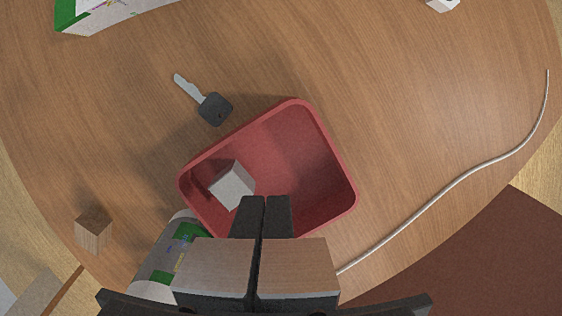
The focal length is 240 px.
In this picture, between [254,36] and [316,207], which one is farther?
[316,207]

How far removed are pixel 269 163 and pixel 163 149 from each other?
0.301 ft

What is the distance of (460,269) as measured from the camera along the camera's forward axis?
0.417 meters

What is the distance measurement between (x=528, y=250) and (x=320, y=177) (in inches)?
23.24

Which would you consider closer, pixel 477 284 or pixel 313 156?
pixel 313 156

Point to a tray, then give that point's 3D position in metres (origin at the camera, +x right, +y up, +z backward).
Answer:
[275, 168], at (-0.005, -0.009, -0.192)

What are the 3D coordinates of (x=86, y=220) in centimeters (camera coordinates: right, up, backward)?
(-20.0, -6.5, -18.0)

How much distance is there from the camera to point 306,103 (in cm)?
14.5

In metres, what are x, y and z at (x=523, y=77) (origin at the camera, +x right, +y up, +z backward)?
(0.311, 0.103, -0.175)

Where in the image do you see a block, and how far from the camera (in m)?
[232,185], 0.168 m

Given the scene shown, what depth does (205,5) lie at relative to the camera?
153mm

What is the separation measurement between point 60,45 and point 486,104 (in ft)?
1.496

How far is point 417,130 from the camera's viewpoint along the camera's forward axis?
191 mm

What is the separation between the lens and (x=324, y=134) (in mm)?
151

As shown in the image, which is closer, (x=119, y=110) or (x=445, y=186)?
(x=119, y=110)

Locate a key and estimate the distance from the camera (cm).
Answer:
(207,103), 17.3 cm

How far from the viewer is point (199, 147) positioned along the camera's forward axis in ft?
0.614

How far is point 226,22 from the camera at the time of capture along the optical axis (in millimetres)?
158

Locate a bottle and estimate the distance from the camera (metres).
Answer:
(167, 258), 0.137 metres

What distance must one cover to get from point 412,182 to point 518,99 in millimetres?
198

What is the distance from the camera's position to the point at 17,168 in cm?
18.1
